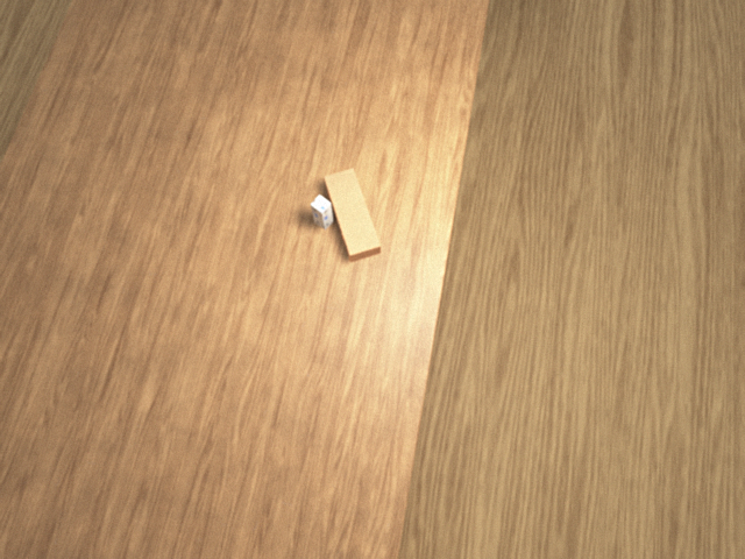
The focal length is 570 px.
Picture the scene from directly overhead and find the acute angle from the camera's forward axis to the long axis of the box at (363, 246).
19 deg
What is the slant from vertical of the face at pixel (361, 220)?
90 deg
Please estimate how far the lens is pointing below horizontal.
72 deg
